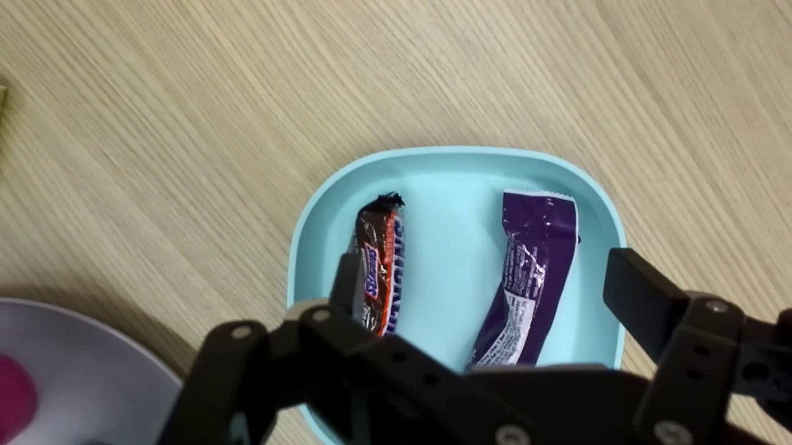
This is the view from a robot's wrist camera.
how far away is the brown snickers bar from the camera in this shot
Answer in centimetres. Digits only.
24.7
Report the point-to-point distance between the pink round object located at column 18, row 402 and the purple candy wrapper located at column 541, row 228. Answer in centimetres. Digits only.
31.1
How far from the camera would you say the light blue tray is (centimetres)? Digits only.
27.1
